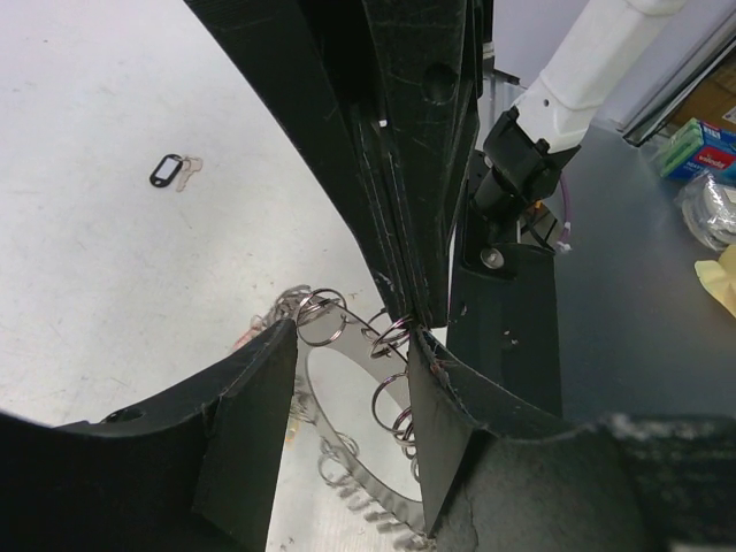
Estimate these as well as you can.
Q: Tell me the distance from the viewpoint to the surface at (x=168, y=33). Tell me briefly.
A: Roughly 60.6 centimeters from the viewpoint.
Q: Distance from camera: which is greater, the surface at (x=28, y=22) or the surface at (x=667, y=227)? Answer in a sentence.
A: The surface at (x=667, y=227) is farther.
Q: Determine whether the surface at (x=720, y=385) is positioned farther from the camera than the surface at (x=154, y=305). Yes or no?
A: Yes.
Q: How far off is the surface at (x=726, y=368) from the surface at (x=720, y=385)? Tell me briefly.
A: Roughly 3.0 centimeters.
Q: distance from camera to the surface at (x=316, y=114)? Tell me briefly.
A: 10.5 centimeters, roughly.
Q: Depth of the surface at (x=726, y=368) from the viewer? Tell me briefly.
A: Somewhere near 54.9 centimeters.
